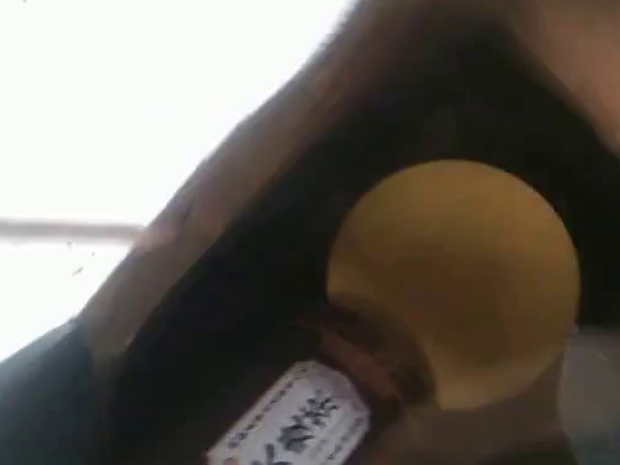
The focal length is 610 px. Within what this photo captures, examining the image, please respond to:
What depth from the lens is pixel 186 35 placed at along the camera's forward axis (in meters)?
0.431

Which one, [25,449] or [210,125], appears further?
[210,125]

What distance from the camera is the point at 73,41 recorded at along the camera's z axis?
1.422 feet

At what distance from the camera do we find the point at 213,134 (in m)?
0.415

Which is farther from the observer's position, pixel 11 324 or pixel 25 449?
pixel 11 324

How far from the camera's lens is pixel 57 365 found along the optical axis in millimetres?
106

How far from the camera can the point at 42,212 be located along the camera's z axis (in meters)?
0.409

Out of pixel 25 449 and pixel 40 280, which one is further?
pixel 40 280

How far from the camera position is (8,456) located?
0.092m

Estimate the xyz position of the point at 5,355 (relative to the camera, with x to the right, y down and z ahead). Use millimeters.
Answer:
(-188, 76, 390)

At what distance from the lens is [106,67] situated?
1.406 ft

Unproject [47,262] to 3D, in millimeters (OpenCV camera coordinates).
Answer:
(-169, 19, 402)

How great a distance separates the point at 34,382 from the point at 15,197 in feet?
1.153

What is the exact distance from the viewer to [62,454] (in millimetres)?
108

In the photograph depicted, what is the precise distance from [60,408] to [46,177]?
13.43 inches

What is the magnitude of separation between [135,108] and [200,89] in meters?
0.046

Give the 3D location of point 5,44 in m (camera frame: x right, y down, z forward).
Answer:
(-0.215, -0.133, 0.434)

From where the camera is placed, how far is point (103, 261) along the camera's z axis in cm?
39.9

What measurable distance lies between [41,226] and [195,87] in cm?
13.7

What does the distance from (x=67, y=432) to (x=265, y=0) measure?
0.383 meters

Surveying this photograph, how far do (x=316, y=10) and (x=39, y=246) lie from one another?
0.814 ft
